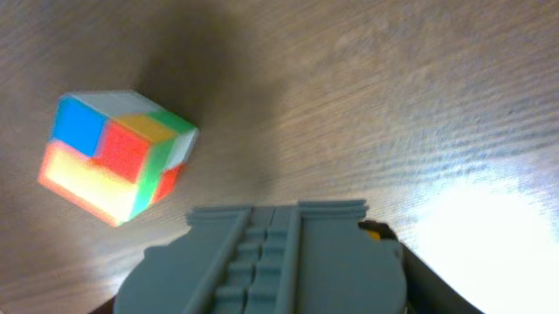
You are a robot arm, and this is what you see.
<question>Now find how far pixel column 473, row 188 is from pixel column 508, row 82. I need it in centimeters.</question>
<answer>6.0 centimeters</answer>
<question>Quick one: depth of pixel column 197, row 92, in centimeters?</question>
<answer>17.4 centimeters</answer>
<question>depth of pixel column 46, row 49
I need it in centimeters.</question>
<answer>18.4 centimeters</answer>
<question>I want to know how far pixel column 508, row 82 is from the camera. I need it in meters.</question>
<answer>0.145 meters</answer>
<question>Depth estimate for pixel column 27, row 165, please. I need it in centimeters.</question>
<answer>21.0 centimeters</answer>
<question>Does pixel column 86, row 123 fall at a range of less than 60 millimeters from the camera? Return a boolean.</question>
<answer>false</answer>
